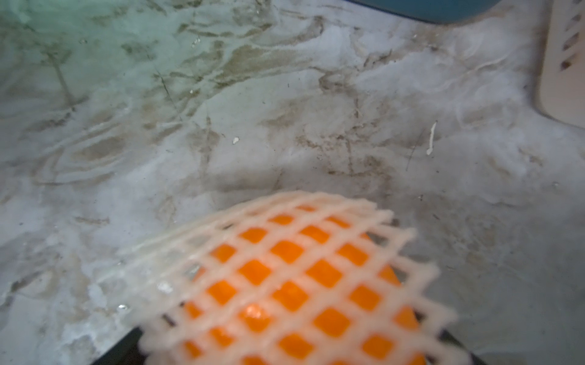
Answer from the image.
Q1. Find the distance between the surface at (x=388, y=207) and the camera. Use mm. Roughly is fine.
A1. approximately 113mm

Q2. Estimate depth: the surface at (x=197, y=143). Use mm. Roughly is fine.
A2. approximately 114mm

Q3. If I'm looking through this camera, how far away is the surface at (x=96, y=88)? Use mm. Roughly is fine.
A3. approximately 116mm

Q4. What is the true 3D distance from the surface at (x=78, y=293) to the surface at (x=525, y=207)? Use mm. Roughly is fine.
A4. approximately 246mm

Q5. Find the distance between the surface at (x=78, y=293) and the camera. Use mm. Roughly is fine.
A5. approximately 107mm

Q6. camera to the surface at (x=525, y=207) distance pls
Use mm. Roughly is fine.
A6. approximately 115mm

